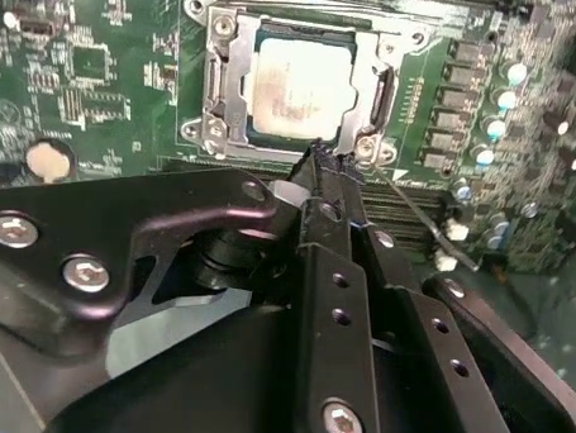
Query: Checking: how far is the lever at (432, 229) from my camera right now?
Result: Roughly 9.8in.
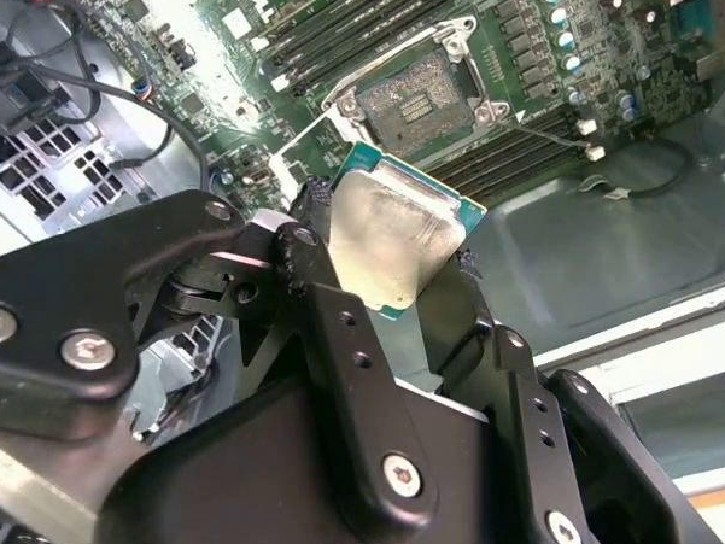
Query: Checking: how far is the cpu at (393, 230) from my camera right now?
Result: Roughly 5.7in.
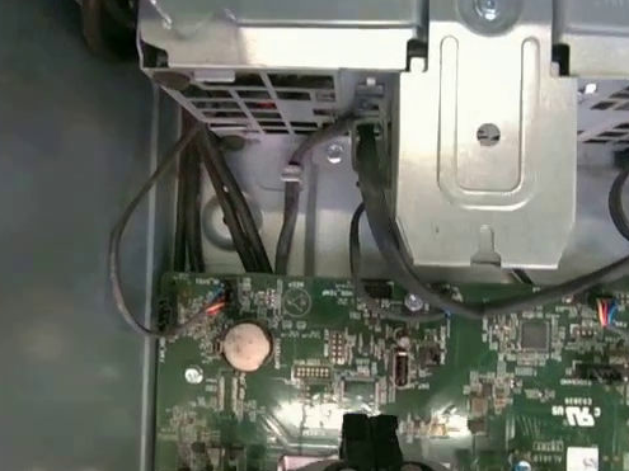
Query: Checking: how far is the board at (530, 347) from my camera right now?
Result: Roughly 8.3in.
